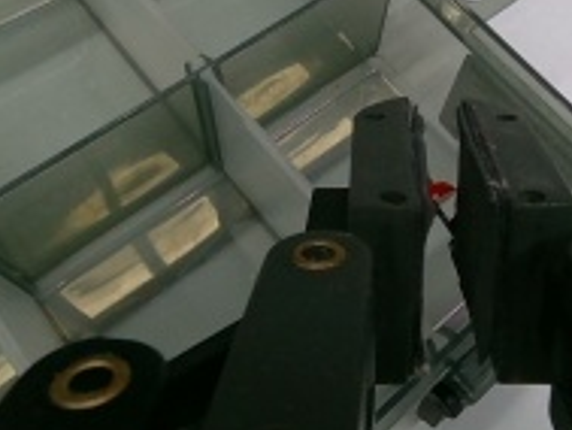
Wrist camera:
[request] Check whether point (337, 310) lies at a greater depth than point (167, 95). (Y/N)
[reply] N.
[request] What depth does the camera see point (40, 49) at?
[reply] Approximately 16.6 cm.
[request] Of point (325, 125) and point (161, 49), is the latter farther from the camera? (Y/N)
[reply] N.
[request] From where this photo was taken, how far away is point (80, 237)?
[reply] Approximately 14.3 cm.
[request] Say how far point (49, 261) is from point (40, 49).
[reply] Approximately 5.5 cm.
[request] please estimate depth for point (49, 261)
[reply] Approximately 14.4 cm.
